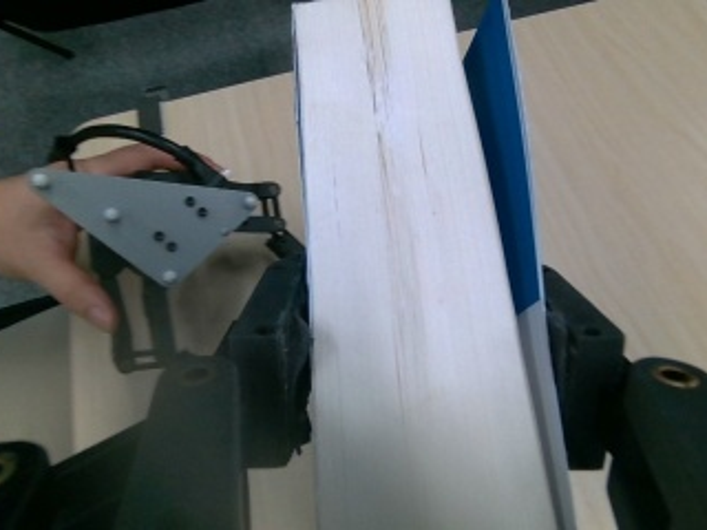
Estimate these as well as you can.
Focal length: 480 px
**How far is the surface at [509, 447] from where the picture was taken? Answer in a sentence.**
The distance between the camera and the surface at [509, 447] comes out to 7.4 centimeters.

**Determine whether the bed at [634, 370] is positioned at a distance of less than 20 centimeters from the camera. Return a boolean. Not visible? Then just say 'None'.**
None

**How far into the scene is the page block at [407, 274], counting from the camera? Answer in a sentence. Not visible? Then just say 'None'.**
In this image, the depth of the page block at [407, 274] is roughly 8.4 centimeters.

